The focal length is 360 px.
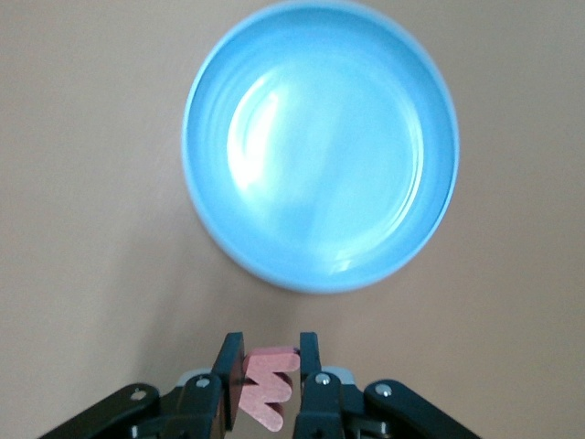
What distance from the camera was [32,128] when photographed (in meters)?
0.228

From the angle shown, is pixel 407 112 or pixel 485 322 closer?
pixel 407 112

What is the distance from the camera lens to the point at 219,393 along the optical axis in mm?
111

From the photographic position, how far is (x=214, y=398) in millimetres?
107

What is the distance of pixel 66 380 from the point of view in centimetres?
23.5

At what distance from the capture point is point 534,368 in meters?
0.315

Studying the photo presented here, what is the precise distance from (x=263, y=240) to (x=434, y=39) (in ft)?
0.707

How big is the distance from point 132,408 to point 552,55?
1.321ft

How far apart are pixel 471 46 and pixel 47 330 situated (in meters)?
0.388

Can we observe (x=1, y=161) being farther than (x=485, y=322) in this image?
No

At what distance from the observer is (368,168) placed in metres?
0.272

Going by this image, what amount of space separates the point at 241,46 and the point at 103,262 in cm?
17.4

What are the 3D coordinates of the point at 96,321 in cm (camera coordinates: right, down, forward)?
(-13.5, 6.8, 23.9)

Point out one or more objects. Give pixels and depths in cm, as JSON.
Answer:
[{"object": "pink letter", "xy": [265, 388], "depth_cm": 15.3}]

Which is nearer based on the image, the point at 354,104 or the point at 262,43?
the point at 262,43

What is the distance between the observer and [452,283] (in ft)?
0.968

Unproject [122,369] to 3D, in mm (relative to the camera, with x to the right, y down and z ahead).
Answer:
(-119, 103, 243)

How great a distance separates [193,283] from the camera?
0.825ft
